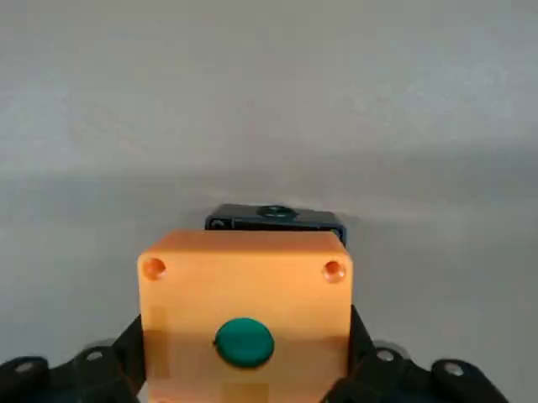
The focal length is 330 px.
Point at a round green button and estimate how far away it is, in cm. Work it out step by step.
Pixel: (244, 342)
Edges: (214, 342), (273, 342)
Size in the image = 273 − 214 = 59 px
True size ≈ 2.1 cm
Distance = focal length × true size ÷ size in the image = 330 × 2.1 ÷ 59 = 11.7 cm
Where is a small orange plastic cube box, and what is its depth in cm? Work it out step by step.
Pixel: (287, 281)
Edges: (142, 316), (350, 316)
Size in the image = 350 − 142 = 208 px
True size ≈ 7.4 cm
Distance = focal length × true size ÷ size in the image = 330 × 7.4 ÷ 208 = 11.7 cm
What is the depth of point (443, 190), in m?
0.18
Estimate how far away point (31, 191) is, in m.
0.19
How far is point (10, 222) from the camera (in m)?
0.20
